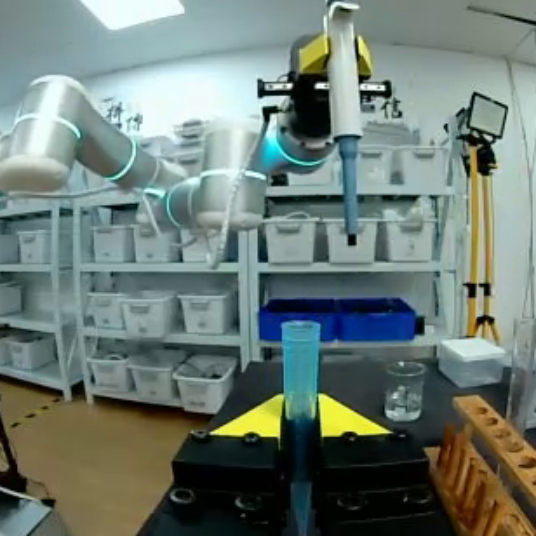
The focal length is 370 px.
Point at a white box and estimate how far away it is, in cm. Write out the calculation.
Pixel: (209, 312)
Opposite edges: (182, 315), (234, 311)
Apparent size = √((234 − 182)² + (315 − 311)²) = 52 px
Real size ≈ 31.3 cm
Depth = focal length × real size / apparent size = 370 × 31.3 / 52 = 222.7 cm
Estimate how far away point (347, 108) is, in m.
0.271
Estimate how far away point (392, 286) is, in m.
2.490
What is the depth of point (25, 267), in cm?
206.5
